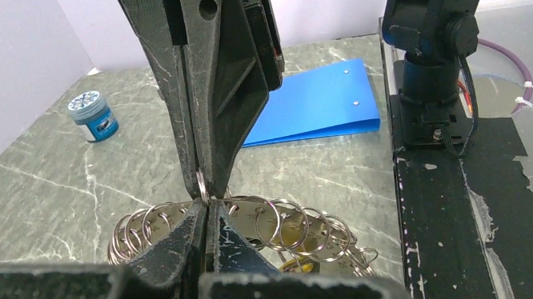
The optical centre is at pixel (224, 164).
Assuming the axes x right, y down, z forward, what is the location of the small blue jar in cm relative to the camera? Answer: (-22.8, -8.8, 58.3)
